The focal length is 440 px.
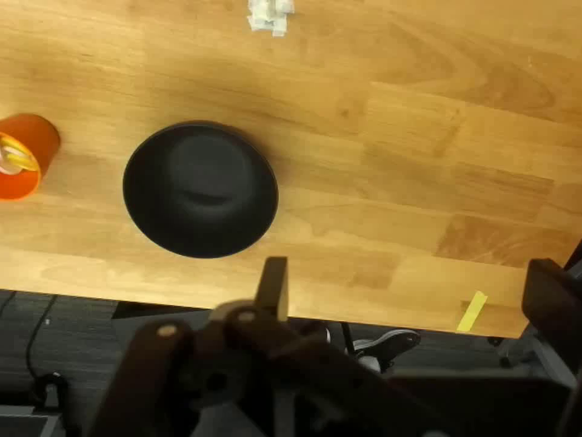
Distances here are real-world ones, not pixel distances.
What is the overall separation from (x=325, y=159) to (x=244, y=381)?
46.8cm

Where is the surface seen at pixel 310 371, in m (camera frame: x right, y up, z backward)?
(0.004, -0.030, -0.087)

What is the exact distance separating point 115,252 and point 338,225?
307 millimetres

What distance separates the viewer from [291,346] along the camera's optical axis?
0.096 meters

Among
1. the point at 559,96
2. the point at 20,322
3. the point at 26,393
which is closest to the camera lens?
the point at 559,96

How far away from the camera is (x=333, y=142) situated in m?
0.554

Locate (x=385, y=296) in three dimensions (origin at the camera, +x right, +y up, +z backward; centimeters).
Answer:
(14.9, -12.3, -69.4)

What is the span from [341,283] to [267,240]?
0.139m

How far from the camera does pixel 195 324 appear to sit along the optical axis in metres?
1.051

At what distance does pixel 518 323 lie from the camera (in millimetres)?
740

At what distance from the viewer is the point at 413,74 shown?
513 millimetres

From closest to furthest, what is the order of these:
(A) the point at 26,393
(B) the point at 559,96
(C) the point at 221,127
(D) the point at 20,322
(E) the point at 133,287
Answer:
(C) the point at 221,127 < (B) the point at 559,96 < (E) the point at 133,287 < (D) the point at 20,322 < (A) the point at 26,393

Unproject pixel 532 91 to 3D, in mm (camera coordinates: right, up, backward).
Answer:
(297, 157, -530)

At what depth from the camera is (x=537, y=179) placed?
595mm

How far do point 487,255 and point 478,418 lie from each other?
63.9cm

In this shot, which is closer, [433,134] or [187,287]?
[433,134]

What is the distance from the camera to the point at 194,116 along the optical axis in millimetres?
530

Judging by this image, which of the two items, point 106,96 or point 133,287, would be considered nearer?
point 106,96

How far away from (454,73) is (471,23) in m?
0.056

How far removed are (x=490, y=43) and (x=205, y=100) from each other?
13.17 inches

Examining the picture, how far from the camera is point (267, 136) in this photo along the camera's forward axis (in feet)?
1.792

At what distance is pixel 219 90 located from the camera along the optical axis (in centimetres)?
51.4

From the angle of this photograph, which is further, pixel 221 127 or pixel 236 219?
pixel 236 219
